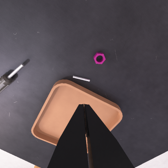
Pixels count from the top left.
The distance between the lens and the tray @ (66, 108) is 24 cm.
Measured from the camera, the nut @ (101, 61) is 20 cm away.
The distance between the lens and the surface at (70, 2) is 17 cm.
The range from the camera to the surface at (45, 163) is 34 cm.
